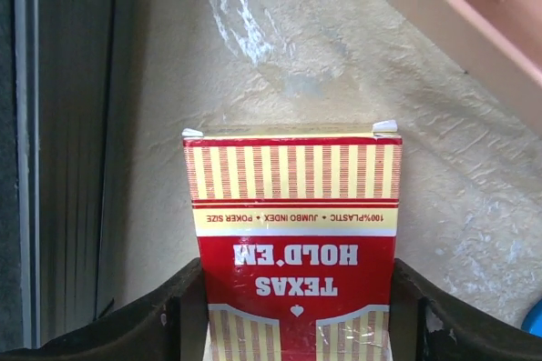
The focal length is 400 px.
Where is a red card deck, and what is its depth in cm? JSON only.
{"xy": [291, 208], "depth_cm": 11.8}
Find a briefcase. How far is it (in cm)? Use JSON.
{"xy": [65, 155], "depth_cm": 9.8}
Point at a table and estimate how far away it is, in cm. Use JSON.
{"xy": [475, 218], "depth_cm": 14.3}
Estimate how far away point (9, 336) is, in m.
0.10
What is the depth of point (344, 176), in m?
0.11
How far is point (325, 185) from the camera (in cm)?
11.5
